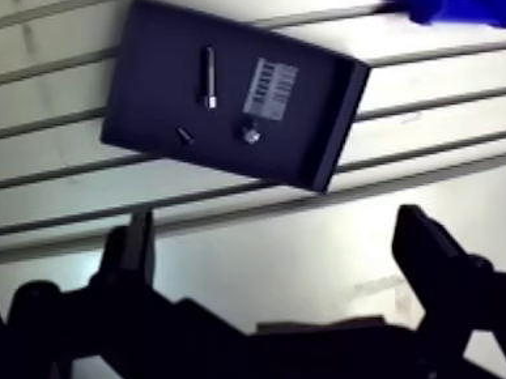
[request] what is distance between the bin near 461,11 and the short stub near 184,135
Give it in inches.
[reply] 11.0 inches
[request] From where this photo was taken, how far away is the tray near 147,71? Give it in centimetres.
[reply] 42.5 centimetres
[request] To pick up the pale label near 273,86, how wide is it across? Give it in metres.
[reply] 0.035 metres
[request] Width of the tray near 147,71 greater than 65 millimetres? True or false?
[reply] True
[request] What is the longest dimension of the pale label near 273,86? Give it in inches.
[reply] 2.0 inches
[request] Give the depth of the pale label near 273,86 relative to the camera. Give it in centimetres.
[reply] 43.3 centimetres
